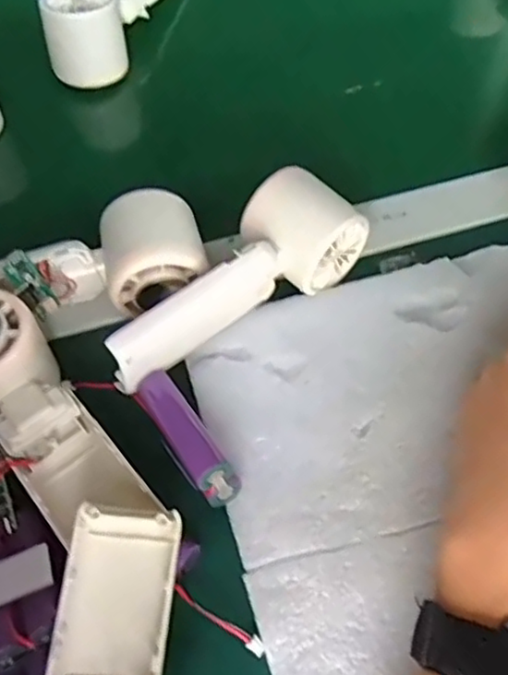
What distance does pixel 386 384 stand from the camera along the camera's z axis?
352 mm

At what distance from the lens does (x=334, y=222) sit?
0.366 meters

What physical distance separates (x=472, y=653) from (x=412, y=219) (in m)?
0.279

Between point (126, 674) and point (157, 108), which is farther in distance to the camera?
point (157, 108)

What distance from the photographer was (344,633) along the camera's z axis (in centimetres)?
28.6

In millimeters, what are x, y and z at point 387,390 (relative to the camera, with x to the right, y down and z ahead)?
(71, 28, 350)

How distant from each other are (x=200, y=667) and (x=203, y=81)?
519 mm

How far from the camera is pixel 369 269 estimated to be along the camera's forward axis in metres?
0.407

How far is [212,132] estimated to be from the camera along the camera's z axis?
655mm

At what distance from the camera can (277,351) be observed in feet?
1.189

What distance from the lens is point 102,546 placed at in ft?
0.904

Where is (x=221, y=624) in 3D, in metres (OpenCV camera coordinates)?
(-0.014, 0.127, 0.292)

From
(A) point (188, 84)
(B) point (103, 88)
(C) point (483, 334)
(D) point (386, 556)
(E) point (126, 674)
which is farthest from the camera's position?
(A) point (188, 84)

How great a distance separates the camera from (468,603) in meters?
0.235

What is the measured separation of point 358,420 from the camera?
341 millimetres

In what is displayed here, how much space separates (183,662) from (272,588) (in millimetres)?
49

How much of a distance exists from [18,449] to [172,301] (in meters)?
0.102

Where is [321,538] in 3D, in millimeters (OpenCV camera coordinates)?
(32, 95, 309)

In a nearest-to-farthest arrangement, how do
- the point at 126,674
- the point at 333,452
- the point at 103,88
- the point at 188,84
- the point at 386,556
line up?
1. the point at 126,674
2. the point at 386,556
3. the point at 333,452
4. the point at 103,88
5. the point at 188,84

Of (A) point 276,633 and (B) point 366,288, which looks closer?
(A) point 276,633

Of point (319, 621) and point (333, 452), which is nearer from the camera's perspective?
point (319, 621)

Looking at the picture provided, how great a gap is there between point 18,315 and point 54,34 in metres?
0.254

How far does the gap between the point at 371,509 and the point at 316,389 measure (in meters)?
0.069
